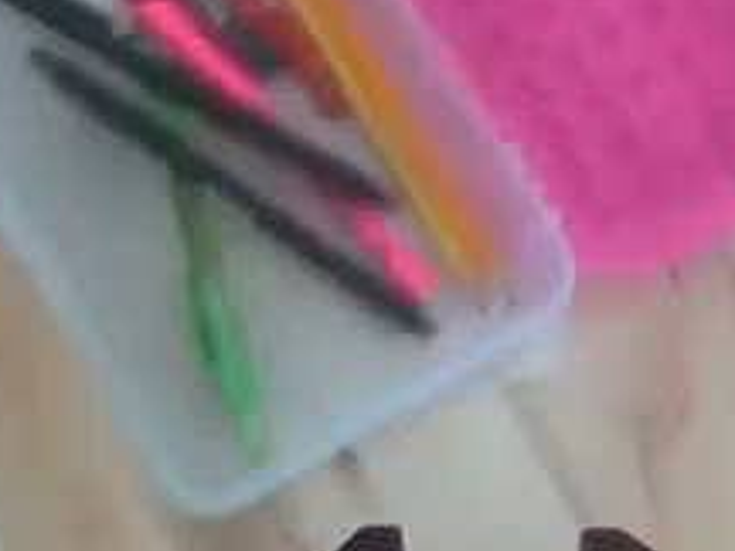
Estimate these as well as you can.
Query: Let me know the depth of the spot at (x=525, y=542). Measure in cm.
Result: Roughly 32.6 cm
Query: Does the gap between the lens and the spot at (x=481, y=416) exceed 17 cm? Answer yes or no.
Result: Yes
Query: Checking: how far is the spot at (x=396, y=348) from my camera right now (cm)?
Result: Roughly 33.5 cm
